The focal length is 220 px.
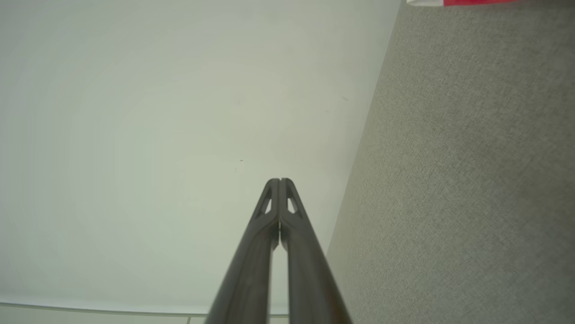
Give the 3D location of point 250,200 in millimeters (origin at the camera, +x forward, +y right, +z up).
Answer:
(659, -106, -118)

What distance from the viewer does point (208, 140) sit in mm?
554

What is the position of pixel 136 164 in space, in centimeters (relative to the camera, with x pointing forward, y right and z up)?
(58.9, -40.6, -1.1)

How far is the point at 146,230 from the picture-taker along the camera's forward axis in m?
0.743

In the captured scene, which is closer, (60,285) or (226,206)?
(226,206)

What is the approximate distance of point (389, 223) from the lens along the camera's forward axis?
263mm

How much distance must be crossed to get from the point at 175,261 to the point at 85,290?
57.7 centimetres

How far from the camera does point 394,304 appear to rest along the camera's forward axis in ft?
0.789

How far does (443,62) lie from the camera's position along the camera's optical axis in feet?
0.638

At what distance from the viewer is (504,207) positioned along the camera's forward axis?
0.132 meters

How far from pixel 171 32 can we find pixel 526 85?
51.6 cm

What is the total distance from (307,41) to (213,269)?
0.841m

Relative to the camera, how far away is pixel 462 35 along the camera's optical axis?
6.83 inches

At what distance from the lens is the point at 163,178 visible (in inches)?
24.25

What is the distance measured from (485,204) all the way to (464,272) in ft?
0.178

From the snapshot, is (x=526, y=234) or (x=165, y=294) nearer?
(x=526, y=234)

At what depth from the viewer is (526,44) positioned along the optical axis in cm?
12.3

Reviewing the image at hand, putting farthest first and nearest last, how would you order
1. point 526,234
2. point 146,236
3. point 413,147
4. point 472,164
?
point 146,236
point 413,147
point 472,164
point 526,234

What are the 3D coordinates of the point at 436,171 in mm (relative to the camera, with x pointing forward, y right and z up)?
(195, 134, -10)

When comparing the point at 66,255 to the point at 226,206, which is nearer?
the point at 226,206

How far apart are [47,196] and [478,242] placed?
100.5 cm

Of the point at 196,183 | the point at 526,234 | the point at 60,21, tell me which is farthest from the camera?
the point at 196,183

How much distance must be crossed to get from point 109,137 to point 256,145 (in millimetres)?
369
